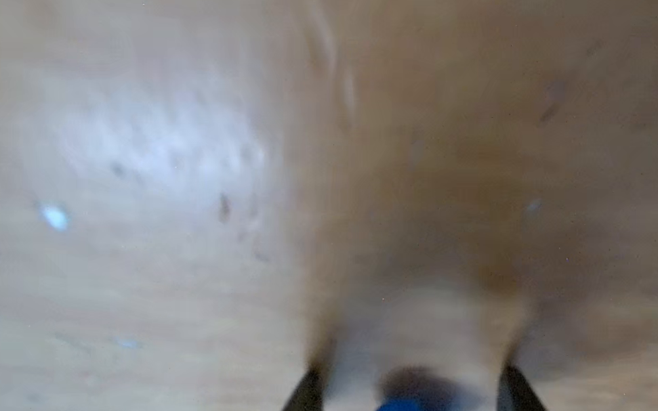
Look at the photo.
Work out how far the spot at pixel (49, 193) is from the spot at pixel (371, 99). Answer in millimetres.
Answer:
50 millimetres
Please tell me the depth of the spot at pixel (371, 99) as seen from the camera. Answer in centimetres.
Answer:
5.8 centimetres
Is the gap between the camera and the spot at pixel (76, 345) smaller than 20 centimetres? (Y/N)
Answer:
Y
